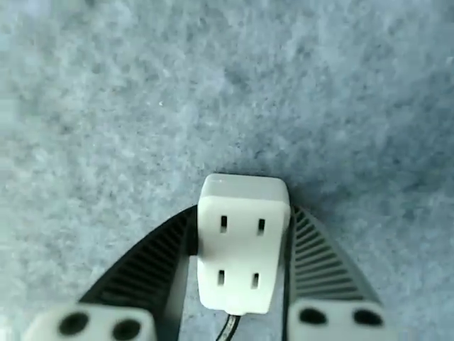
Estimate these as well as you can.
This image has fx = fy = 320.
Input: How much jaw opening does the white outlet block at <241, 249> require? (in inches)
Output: around 1.1 in
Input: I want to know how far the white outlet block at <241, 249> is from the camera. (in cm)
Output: around 11.1 cm
